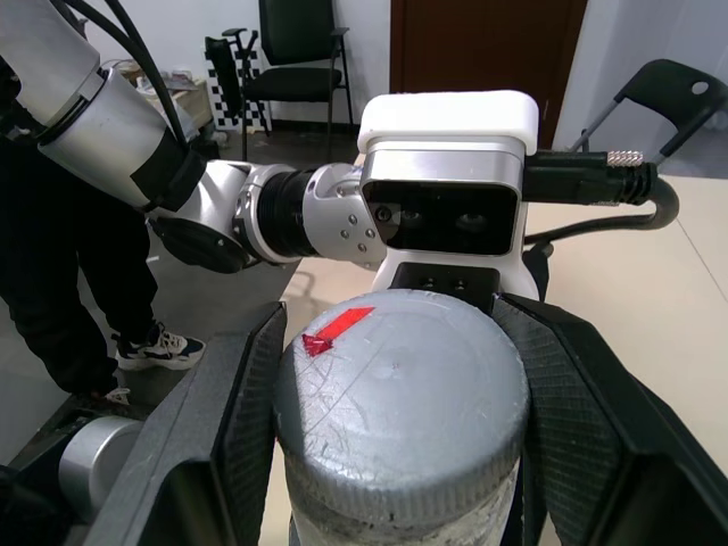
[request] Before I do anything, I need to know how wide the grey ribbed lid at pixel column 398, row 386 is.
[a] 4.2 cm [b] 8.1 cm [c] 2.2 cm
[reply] [a] 4.2 cm
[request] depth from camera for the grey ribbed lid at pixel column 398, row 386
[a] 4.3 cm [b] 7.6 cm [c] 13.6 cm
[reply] [b] 7.6 cm
